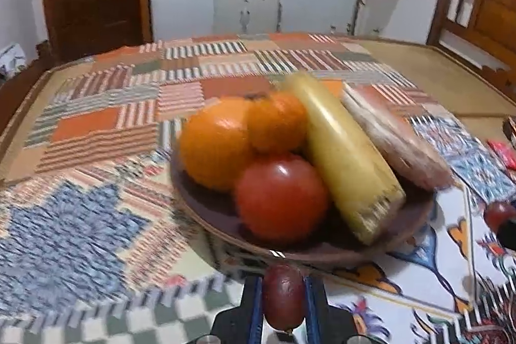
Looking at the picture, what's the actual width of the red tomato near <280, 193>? About 47 mm across.
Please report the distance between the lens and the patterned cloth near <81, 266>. The depth is 166 mm.
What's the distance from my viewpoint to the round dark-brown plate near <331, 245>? The depth is 170 mm.
